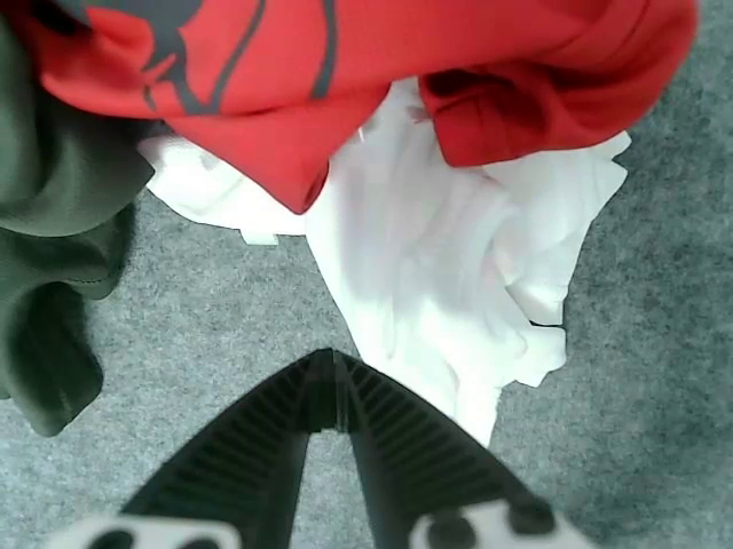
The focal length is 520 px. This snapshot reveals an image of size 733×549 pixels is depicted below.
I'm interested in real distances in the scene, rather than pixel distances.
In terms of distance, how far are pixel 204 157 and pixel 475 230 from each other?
110mm

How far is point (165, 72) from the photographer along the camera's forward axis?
12.3cm

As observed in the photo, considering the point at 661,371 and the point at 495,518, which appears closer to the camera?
the point at 495,518

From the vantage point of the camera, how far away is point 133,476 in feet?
0.857

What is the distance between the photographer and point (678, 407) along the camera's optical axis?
239 mm

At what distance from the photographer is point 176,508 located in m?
0.081

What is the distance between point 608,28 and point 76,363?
0.784 feet

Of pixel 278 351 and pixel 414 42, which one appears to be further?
pixel 278 351

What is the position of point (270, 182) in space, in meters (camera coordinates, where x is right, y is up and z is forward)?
(-0.022, 0.022, 0.120)

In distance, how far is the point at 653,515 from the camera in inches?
9.94

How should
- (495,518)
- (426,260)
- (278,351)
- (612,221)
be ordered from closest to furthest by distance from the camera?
(495,518)
(426,260)
(612,221)
(278,351)

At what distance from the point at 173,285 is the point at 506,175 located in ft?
0.502

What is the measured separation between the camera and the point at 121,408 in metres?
0.252

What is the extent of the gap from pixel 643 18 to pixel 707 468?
227mm

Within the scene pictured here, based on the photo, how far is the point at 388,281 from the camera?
139 mm

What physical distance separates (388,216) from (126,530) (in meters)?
0.090

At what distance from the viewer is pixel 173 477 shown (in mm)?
87

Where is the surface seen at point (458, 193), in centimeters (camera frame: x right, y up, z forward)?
(2.3, 2.0, 12.8)

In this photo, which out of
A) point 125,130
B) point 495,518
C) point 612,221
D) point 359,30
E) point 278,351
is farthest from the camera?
point 278,351

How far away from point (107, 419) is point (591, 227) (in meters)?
0.242

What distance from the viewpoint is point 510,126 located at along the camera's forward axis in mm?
119

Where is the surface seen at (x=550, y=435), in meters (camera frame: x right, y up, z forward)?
(0.087, -0.075, 0.245)
